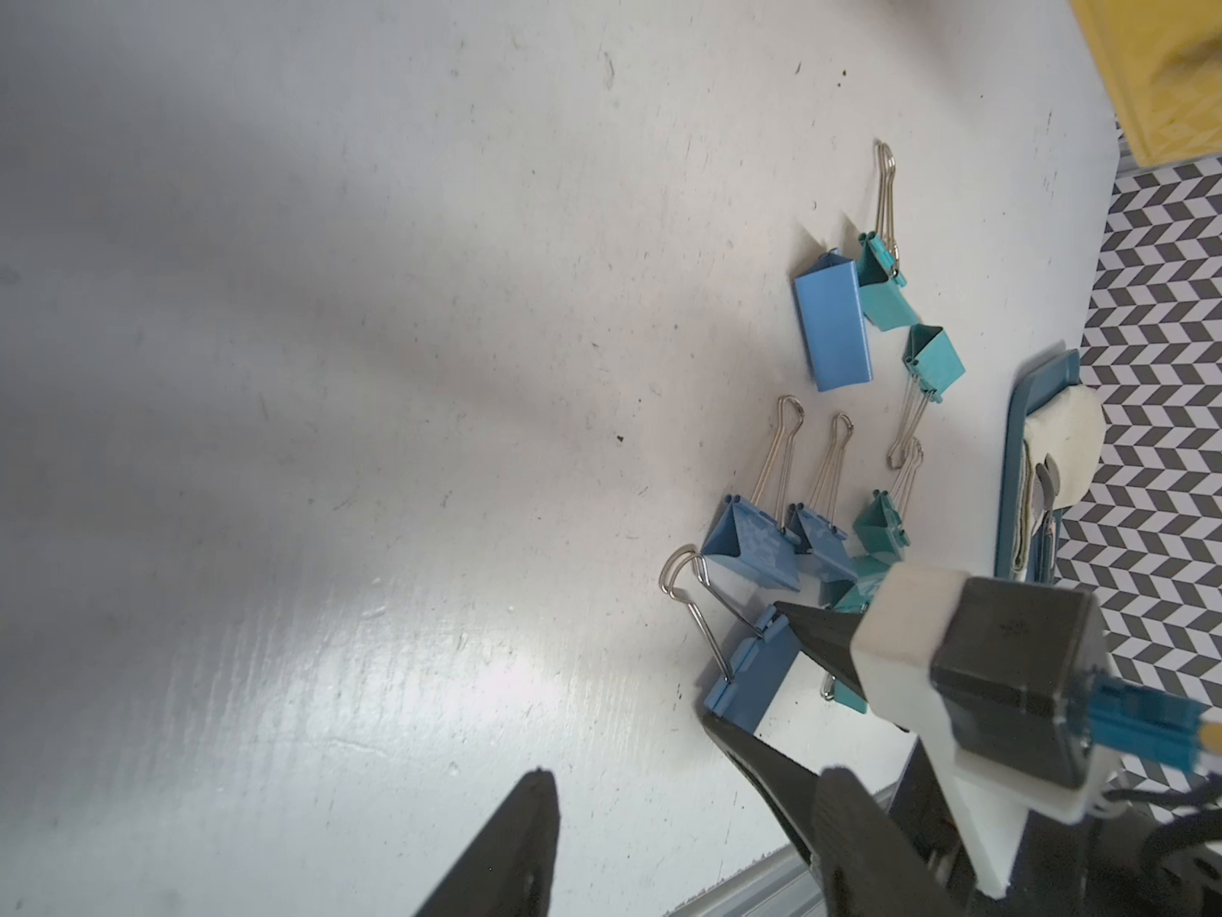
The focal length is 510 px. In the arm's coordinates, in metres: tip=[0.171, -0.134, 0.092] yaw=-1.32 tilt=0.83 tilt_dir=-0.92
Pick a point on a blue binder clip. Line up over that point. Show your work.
Blue binder clip: pixel (749, 542)
Where the gripper would land: (477, 644)
Offset right in the picture ~ 0.110 m
Offset up in the picture ~ 0.010 m
Picture right, in the arm's axes = (cos(yaw), sin(yaw)) = (cos(-1.32), sin(-1.32)) = (0.248, -0.969)
Picture up, in the arm's axes = (-sin(yaw), cos(yaw)) = (0.969, 0.248)
Move = offset right * picture right + offset up * picture up = 0.110 * (0.248, -0.969) + 0.010 * (0.969, 0.248) = (0.037, -0.104) m
New position = tip + move = (0.171, -0.134) + (0.037, -0.104) = (0.208, -0.238) m
Length of the move = sqrt(0.037**2 + (-0.104)**2) = 0.110 m
Lined up before moving (within 0.02 m)? 0.110 >= 0.02, so no
